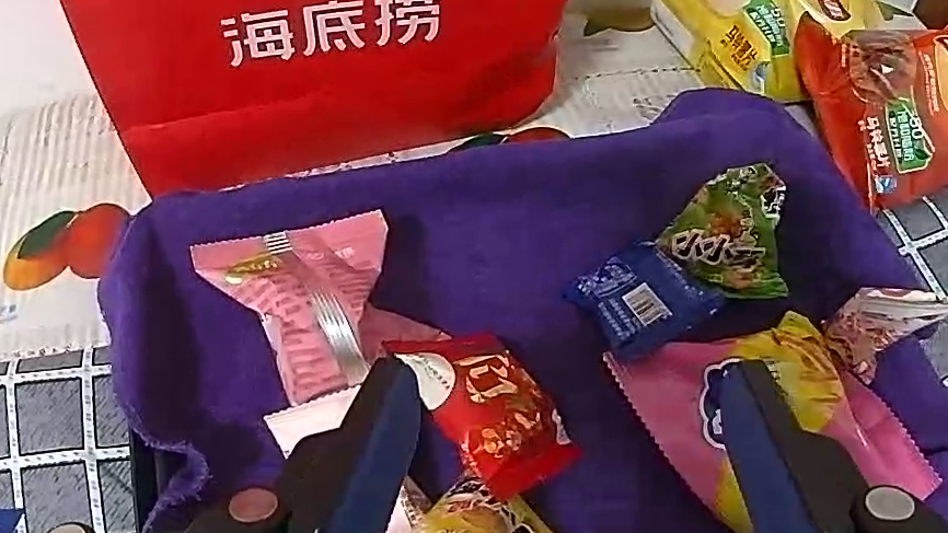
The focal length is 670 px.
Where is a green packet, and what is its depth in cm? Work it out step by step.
Location: (724, 234)
Edges: (721, 173), (723, 290)
Apparent span = √((723 - 721)² + (290 - 173)²) = 117 px
Real span ≈ 5.4 cm
Distance = focal length · real span / apparent span = 670 · 5.4 / 117 = 30.9 cm
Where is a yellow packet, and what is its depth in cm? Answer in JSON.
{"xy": [730, 22], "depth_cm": 39.5}
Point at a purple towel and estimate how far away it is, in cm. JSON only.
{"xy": [493, 229], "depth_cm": 31.5}
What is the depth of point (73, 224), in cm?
28.7
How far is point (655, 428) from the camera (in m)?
0.251
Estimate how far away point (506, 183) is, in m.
0.312
